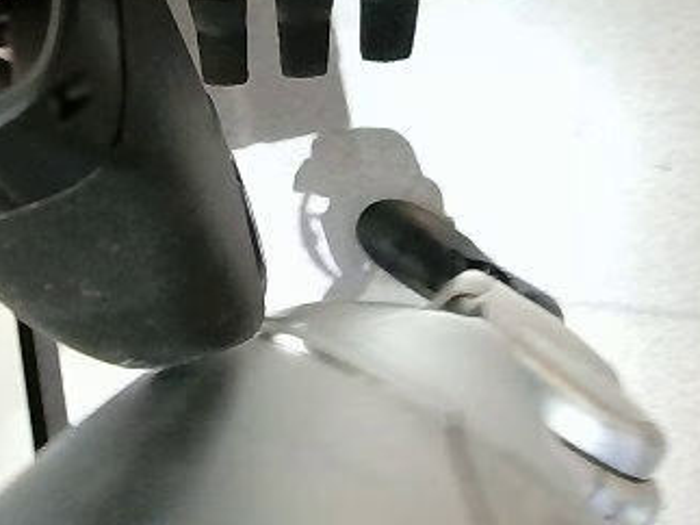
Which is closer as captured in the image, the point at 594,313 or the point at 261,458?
the point at 261,458

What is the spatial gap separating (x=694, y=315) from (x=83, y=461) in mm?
609

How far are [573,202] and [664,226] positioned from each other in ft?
0.245

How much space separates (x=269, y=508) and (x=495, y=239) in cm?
54.2

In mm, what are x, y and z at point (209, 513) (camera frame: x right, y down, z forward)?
(-19, 33, 90)

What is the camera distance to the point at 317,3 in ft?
0.525

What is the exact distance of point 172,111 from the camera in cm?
6.1

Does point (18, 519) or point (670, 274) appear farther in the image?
point (670, 274)

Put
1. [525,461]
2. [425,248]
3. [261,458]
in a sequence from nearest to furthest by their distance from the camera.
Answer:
1. [261,458]
2. [525,461]
3. [425,248]

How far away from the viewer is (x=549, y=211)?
2.010 feet

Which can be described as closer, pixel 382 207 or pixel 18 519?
pixel 18 519

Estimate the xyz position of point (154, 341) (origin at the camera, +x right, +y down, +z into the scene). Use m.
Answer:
(-0.024, 0.010, 0.080)

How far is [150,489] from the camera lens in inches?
3.68

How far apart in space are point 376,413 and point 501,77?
0.522 meters

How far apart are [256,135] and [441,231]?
19.8 cm

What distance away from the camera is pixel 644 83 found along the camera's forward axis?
0.601 m

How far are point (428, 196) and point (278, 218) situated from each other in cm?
14.0

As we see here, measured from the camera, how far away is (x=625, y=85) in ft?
1.975

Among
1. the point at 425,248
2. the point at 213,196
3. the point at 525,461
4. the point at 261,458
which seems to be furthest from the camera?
the point at 425,248

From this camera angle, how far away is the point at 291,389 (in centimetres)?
13.0

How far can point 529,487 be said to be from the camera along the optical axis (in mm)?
148

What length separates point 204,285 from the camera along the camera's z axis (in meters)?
0.076

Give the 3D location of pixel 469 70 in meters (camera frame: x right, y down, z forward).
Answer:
(0.107, -0.175, 0.608)
